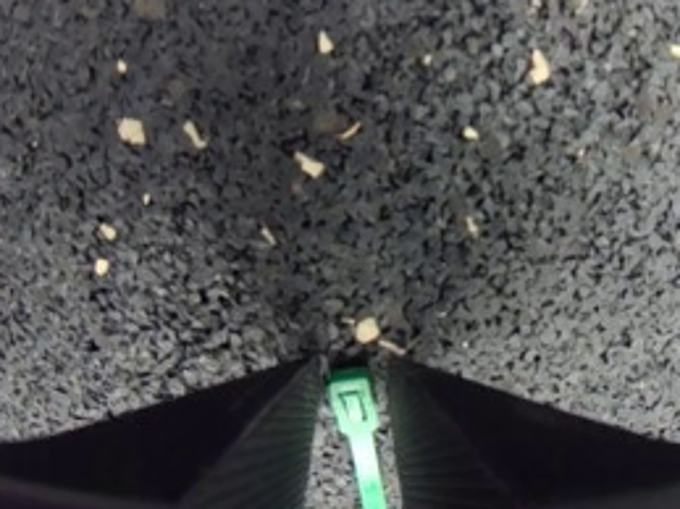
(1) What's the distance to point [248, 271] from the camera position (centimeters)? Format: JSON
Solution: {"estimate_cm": 11.0}
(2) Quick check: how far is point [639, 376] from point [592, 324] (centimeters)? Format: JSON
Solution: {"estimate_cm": 1.9}
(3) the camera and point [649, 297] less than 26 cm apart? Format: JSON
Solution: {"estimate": true}
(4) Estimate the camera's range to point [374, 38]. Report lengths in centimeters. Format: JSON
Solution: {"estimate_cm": 9.6}
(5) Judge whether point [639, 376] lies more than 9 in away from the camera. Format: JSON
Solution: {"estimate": false}
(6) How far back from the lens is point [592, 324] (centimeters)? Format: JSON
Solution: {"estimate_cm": 11.2}
